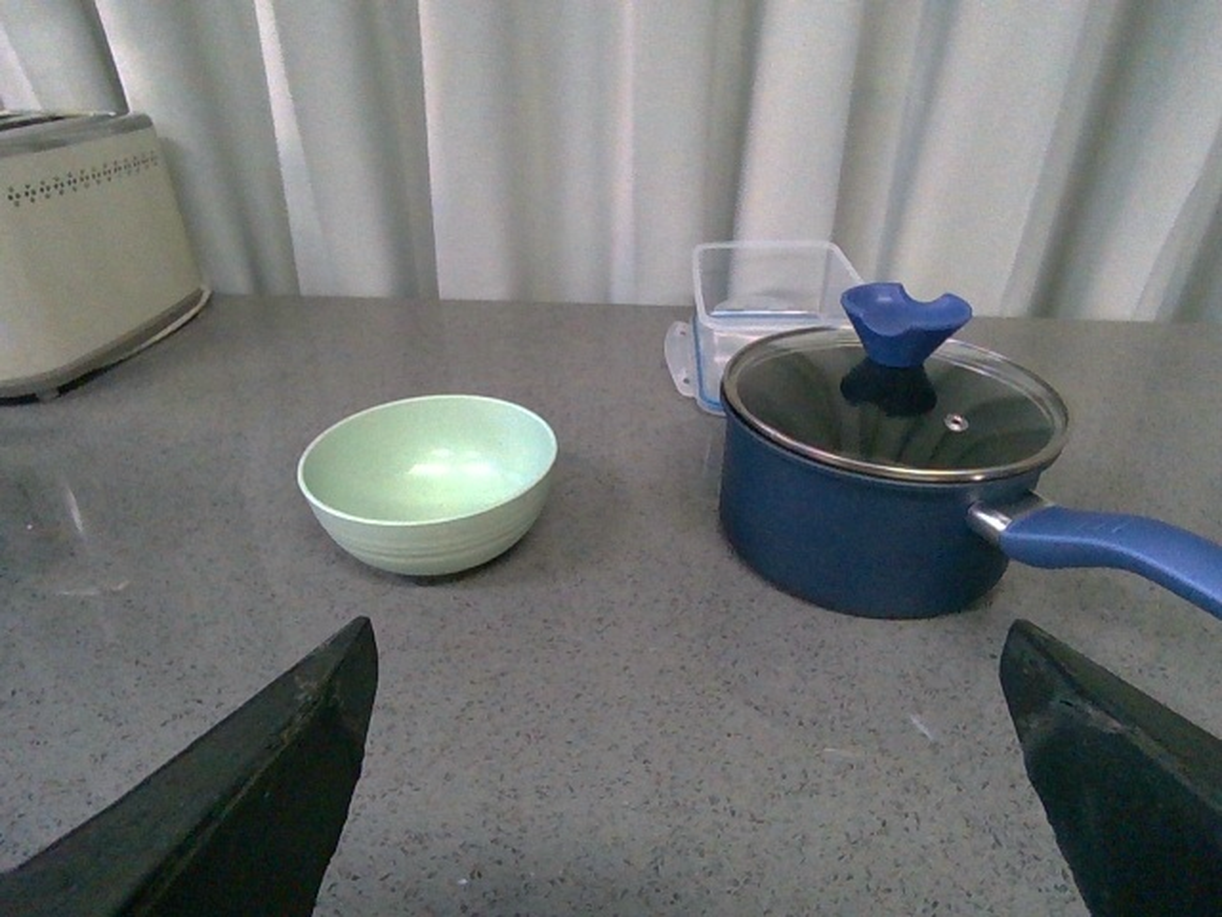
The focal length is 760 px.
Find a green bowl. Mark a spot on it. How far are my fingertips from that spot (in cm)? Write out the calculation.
Where the fingertips would meet: pixel (671, 638), depth ~ 10.0 cm
Green bowl: pixel (422, 486), depth ~ 45.8 cm
Ahead = object depth - fingertip depth = 45.8 - 10.0 = 35.8 cm
Right of the fingertips ~ -12.2 cm
Down from the fingertips ~ -1.1 cm
Straight-line distance = sqrt(ahead**2 + right**2 + down**2) = sqrt(35.8**2 + (-12.2)**2 + (-1.1)**2) = 37.8 cm
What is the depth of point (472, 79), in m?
0.672
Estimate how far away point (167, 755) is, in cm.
30.6
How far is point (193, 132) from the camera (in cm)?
72.1
